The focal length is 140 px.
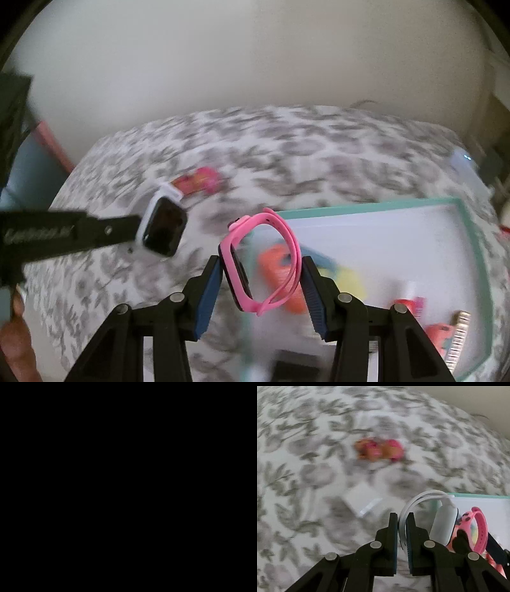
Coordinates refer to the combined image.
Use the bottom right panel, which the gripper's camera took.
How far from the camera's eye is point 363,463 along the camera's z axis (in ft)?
0.811

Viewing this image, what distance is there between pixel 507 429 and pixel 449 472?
399mm

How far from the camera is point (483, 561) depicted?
0.056m

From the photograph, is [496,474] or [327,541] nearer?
[327,541]

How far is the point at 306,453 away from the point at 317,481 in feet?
0.204

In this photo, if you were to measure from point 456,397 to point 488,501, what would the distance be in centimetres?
33.3

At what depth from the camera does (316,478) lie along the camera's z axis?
0.226 meters

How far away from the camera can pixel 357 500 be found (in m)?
0.198

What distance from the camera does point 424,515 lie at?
9.33 inches

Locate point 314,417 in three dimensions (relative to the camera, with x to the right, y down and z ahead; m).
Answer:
(-0.156, -0.153, 0.261)

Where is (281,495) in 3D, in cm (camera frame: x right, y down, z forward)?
(-17.9, 1.5, 20.6)

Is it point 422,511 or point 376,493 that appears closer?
point 376,493

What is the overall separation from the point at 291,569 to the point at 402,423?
1.173 feet

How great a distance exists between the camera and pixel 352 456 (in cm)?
24.8

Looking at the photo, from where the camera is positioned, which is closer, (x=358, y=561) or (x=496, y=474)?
(x=358, y=561)

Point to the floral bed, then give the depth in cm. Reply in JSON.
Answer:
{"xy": [283, 459], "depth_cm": 22.4}

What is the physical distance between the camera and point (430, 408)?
32.3cm

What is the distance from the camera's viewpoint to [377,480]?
24.3 cm
